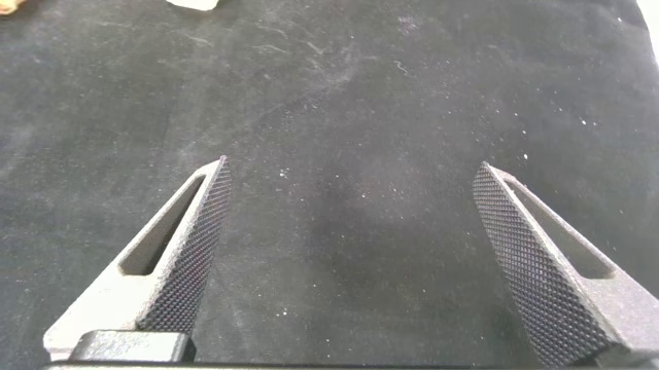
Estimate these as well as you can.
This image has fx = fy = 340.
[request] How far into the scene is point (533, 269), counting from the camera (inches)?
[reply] 3.6
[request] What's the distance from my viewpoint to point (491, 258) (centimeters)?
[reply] 20.0
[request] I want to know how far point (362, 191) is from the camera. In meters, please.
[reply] 0.209
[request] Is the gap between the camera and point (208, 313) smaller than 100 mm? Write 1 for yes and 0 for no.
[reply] 0
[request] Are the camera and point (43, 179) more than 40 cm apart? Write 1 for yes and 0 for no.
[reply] 0
